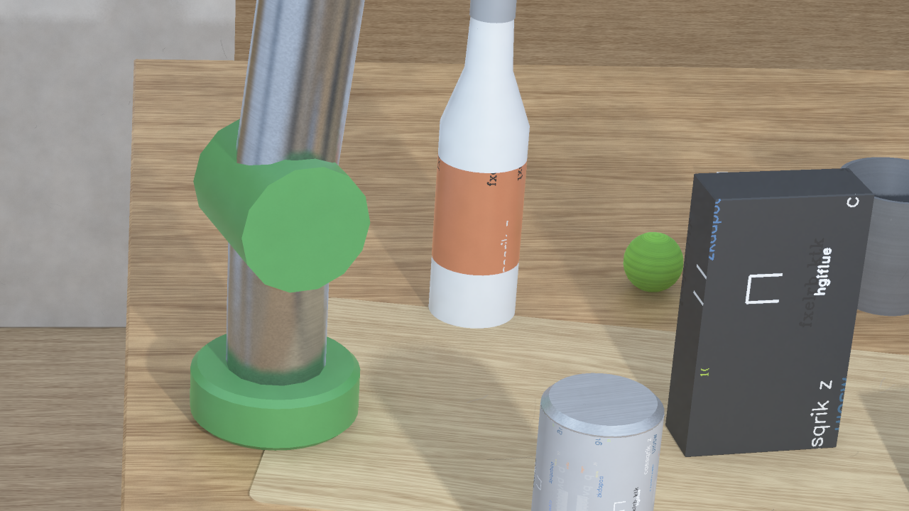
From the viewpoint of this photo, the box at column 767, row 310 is 1.34 m away.
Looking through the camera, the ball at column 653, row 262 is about 1.57 m away.
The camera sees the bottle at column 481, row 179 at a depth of 1.47 m.
